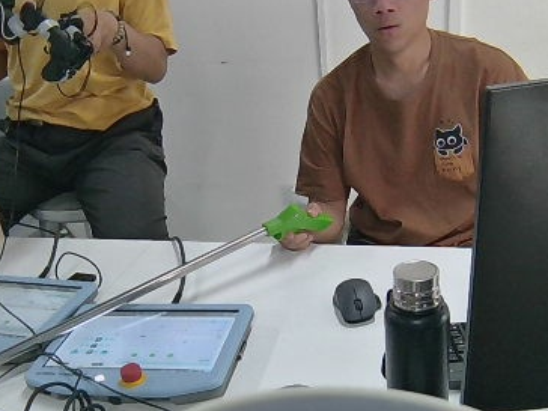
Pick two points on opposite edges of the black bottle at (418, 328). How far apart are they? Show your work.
Actual span ≈ 6.5 cm
Edges: (385, 328), (447, 329)
Span in the image = √((447 − 385)² + (329 − 328)²) = 62 px
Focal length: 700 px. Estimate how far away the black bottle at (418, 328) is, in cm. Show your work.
Depth = focal length × actual span ÷ span in the image = 700 × 6.5 ÷ 62 = 73.4 cm
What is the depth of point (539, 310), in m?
0.605
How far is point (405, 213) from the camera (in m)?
1.548
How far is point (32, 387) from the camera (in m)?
0.986
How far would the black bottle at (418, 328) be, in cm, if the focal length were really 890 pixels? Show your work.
Depth = focal length × actual span ÷ span in the image = 890 × 6.5 ÷ 62 = 93.3 cm
